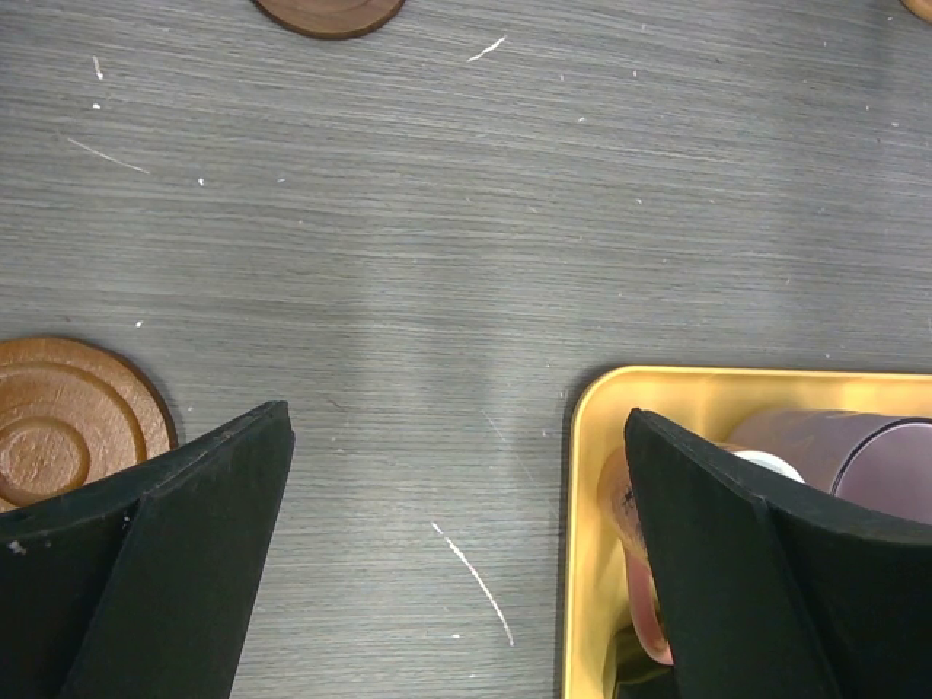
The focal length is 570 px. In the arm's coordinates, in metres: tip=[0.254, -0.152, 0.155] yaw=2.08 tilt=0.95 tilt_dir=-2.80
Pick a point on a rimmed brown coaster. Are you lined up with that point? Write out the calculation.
Rimmed brown coaster: at (82, 418)
Where the gripper would land if lowered vertically: (398, 397)
Gap right in the picture ≈ -0.141 m
Gap up in the picture ≈ -0.009 m
Picture right, in the arm's axes = (cos(yaw), sin(yaw)) = (cos(2.08), sin(2.08)) = (-0.487, 0.873)
Picture up, in the arm's axes = (-sin(yaw), cos(yaw)) = (-0.873, -0.487)
Move = gap right * picture right + gap up * picture up = -0.141 * (-0.487, 0.873) + (-0.009) * (-0.873, -0.487) = (0.077, -0.119) m
New position = tip + move = (0.254, -0.152) + (0.077, -0.119) = (0.331, -0.271) m
Length of the move = sqrt(0.077^2 + (-0.119)^2) = 0.142 m
Lined up (within 0.02 m)? 0.142 >= 0.02, so no
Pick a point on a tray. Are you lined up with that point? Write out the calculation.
Tray: at (704, 399)
Where the gripper would land if lowered vertically: (398, 397)
Gap right in the picture ≈ 0.168 m
Gap up in the picture ≈ -0.001 m
Picture right, in the arm's axes = (cos(yaw), sin(yaw)) = (cos(2.08), sin(2.08)) = (-0.487, 0.873)
Picture up, in the arm's axes = (-sin(yaw), cos(yaw)) = (-0.873, -0.487)
Move = gap right * picture right + gap up * picture up = 0.168 * (-0.487, 0.873) + (-0.001) * (-0.873, -0.487) = (-0.081, 0.147) m
New position = tip + move = (0.254, -0.152) + (-0.081, 0.147) = (0.173, -0.005) m
Length of the move = sqrt((-0.081)^2 + 0.147^2) = 0.168 m
Lined up (within 0.02 m)? 0.168 >= 0.02, so no
